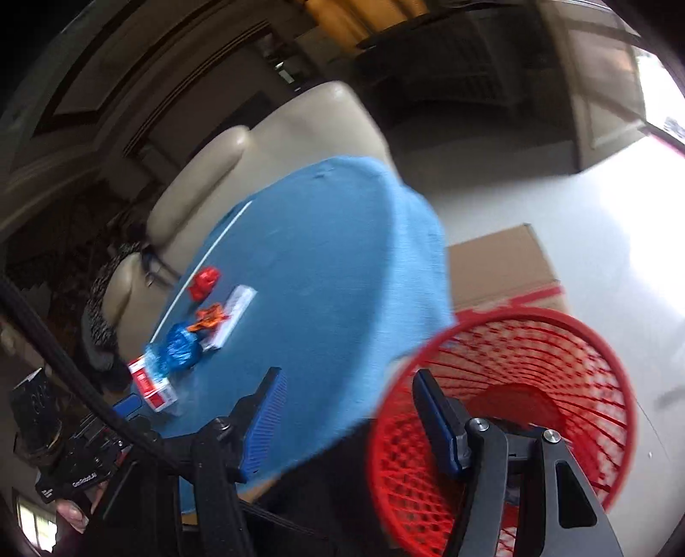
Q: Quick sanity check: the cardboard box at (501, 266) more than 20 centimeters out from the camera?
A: yes
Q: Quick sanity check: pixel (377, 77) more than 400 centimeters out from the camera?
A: no
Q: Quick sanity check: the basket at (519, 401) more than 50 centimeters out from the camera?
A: no
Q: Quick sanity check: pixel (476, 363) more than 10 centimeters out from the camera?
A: yes
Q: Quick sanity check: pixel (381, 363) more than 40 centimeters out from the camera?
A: no
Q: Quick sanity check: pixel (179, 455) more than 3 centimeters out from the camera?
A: yes
